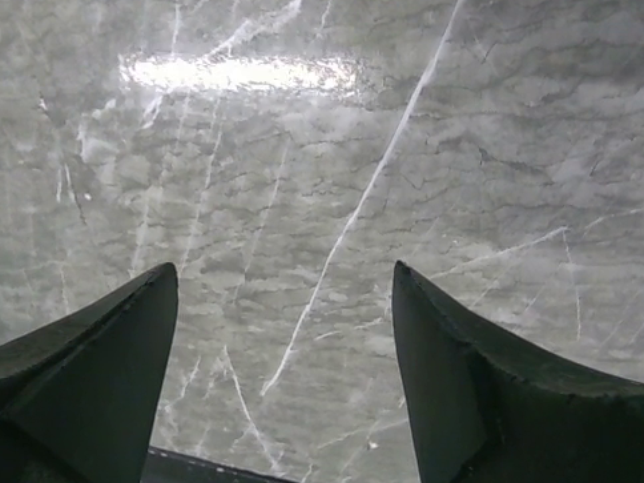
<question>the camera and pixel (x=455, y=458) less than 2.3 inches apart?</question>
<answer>No</answer>
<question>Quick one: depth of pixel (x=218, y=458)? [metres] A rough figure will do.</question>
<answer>0.43</answer>
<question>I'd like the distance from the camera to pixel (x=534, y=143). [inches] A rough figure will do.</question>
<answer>8</answer>
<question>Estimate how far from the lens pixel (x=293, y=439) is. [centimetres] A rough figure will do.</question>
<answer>39</answer>
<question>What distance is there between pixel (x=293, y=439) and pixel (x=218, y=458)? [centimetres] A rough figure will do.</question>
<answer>8</answer>
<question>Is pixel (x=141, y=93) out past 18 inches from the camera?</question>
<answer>No</answer>
